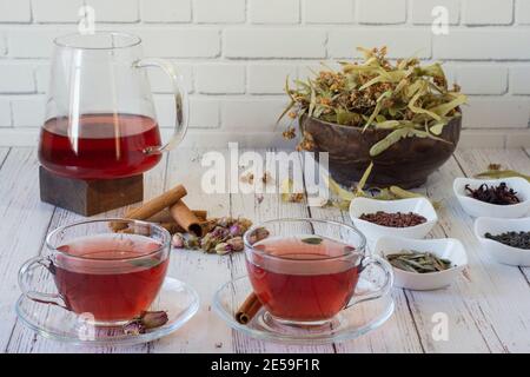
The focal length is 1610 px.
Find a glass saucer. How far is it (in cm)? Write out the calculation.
Position in the image: (107, 336)
Edges: (25, 324), (197, 310)
Size in pixels = sqrt((197 - 25)^2 + (324 - 310)^2) = 173 px
Real size: about 13.6 cm
Distance from the camera = focal length * real size / size in pixels = 1610 * 13.6 / 173 = 126.6 cm
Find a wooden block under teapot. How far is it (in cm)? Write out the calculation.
Position in the image: (90, 192)
Edges: (40, 191), (143, 194)
Size in pixels = sqrt((143 - 40)^2 + (194 - 191)^2) = 103 px
Real size: about 9.8 cm
Distance from the camera = focal length * real size / size in pixels = 1610 * 9.8 / 103 = 153.2 cm
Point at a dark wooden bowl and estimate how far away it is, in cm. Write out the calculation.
Position in the image: (385, 164)
Edges: (315, 147), (448, 158)
Size in pixels = sqrt((448 - 315)^2 + (158 - 147)^2) = 133 px
Real size: about 13.2 cm
Distance from the camera = focal length * real size / size in pixels = 1610 * 13.2 / 133 = 159.8 cm
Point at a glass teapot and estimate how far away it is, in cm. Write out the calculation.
Position in the image: (105, 108)
Edges: (99, 178), (111, 32)
Size in pixels = sqrt((111 - 99)^2 + (178 - 32)^2) = 146 px
Real size: about 13.6 cm
Distance from the camera = focal length * real size / size in pixels = 1610 * 13.6 / 146 = 150.0 cm
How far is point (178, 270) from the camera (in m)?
1.405
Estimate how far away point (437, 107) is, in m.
1.600
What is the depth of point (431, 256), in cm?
140.2
